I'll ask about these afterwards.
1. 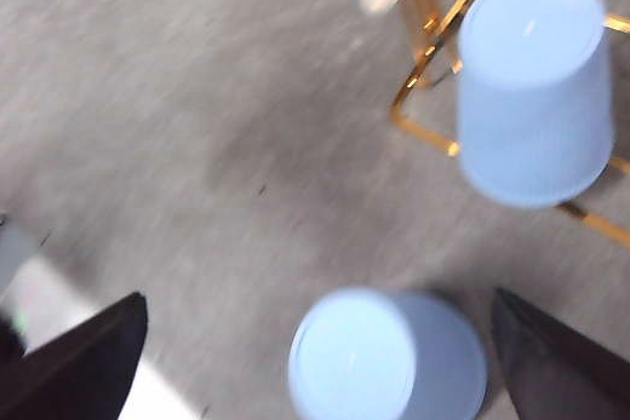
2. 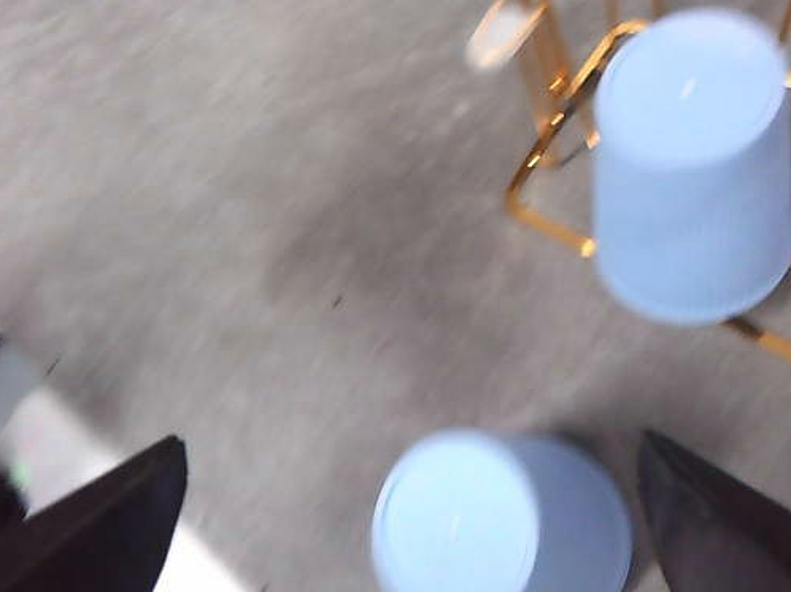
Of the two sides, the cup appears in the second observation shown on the right.
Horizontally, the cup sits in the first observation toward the right.
